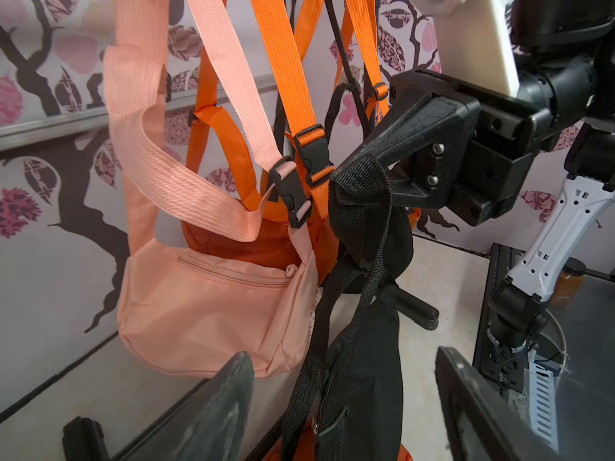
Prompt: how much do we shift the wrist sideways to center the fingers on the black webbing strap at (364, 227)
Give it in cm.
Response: About 1.5 centimeters to the right, I think.

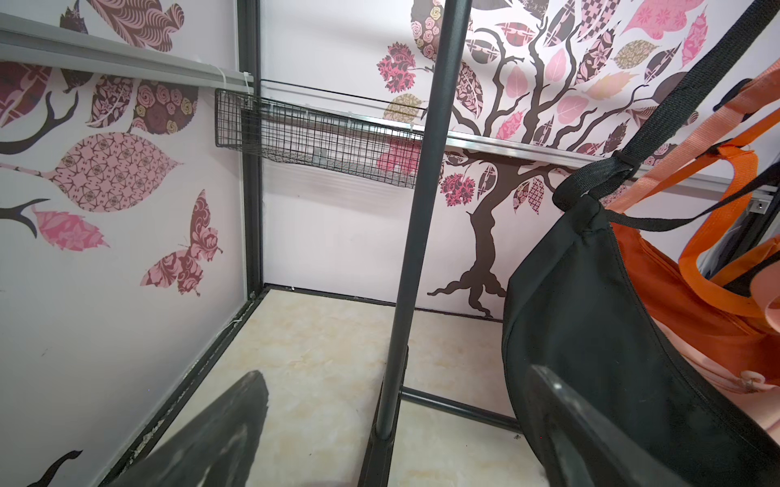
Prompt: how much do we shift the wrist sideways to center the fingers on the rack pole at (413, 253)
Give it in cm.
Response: About 2.2 centimeters to the right, I think.

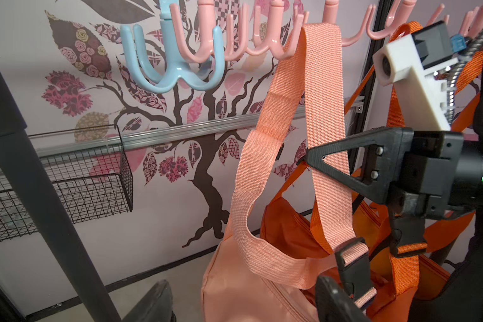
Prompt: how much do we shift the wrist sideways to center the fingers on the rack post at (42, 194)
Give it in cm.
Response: About 15.4 centimeters to the left, I think.

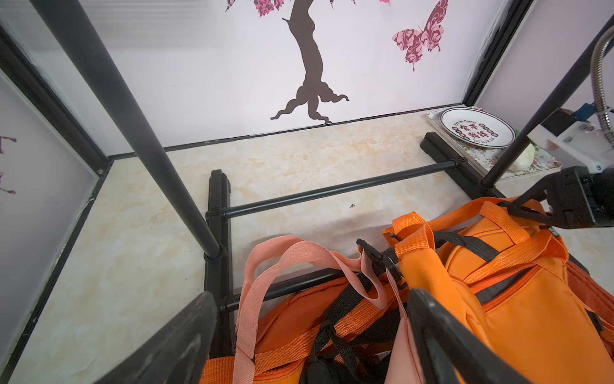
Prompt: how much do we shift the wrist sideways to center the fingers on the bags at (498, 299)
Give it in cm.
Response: About 25.3 centimeters to the right, I think.

